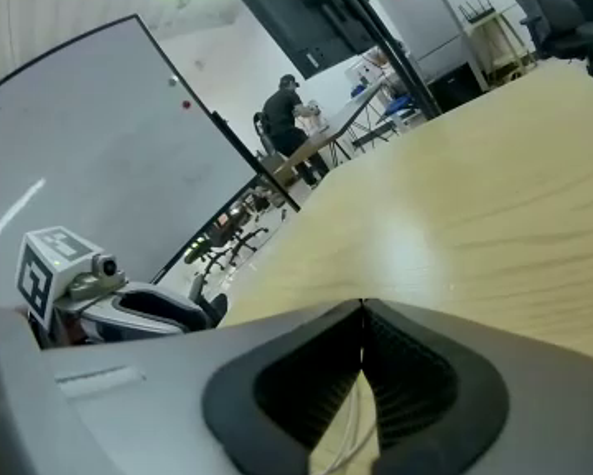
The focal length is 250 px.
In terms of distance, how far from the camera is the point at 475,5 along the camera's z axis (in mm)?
1260

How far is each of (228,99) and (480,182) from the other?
4470mm

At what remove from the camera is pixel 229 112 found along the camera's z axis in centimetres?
398.1

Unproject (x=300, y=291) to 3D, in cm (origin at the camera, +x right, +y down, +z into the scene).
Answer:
(0.4, 7.4, 35.4)

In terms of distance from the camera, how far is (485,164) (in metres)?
0.225

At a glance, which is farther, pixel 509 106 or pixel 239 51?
pixel 239 51

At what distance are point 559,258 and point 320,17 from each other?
1302 mm

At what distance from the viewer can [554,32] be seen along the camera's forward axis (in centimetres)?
56.6

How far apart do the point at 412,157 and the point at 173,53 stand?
407.3 centimetres

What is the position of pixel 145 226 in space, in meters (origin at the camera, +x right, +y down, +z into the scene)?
(-0.496, -0.017, 0.813)

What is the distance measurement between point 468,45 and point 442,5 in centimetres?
46.1

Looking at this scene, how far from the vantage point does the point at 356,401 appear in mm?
182

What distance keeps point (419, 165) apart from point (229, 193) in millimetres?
768

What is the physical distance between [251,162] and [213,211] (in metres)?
0.256

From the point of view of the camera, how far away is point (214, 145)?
3.091ft

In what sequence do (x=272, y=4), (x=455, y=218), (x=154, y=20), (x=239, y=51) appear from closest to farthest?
(x=455, y=218) → (x=272, y=4) → (x=154, y=20) → (x=239, y=51)

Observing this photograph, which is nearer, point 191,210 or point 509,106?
point 509,106

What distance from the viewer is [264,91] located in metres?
3.408

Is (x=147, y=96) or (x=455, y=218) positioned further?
(x=147, y=96)

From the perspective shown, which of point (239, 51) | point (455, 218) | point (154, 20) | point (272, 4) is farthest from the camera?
point (239, 51)

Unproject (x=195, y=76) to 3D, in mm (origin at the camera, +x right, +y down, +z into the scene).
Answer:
(-1960, -2698, 3894)

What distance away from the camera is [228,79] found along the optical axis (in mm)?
3627

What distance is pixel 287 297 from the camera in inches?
14.53
